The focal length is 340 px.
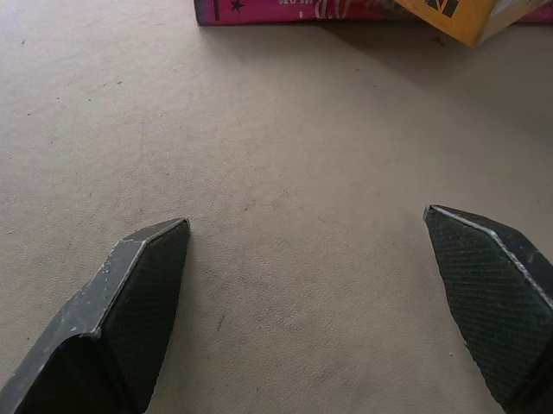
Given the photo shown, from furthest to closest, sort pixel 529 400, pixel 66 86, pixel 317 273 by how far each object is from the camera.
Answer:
pixel 66 86
pixel 317 273
pixel 529 400

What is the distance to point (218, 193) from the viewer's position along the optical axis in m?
0.109

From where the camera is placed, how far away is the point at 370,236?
0.336 ft

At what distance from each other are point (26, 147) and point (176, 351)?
0.292ft

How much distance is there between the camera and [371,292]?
0.093 m

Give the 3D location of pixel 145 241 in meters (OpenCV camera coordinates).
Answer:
(-0.029, 0.008, 0.076)

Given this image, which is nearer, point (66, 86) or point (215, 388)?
point (215, 388)

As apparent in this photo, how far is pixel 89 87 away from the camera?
0.132 meters

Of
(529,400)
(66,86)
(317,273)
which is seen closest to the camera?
(529,400)

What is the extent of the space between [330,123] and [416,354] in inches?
3.21

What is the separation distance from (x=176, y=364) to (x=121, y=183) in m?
0.059

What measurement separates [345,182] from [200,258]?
0.052 meters

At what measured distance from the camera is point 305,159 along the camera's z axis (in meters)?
0.117

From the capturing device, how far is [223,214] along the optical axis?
105 millimetres

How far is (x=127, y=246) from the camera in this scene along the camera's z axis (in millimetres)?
75

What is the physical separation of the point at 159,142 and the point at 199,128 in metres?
0.015

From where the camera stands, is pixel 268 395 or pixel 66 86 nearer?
pixel 268 395

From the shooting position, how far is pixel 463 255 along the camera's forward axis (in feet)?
0.267

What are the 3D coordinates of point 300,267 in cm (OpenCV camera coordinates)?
(0.7, 1.7, 9.6)

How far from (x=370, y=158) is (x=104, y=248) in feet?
0.294

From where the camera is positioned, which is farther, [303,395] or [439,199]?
[439,199]

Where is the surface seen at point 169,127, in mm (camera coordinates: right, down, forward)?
(-39, -29, 123)

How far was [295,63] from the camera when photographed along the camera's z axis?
0.480 ft
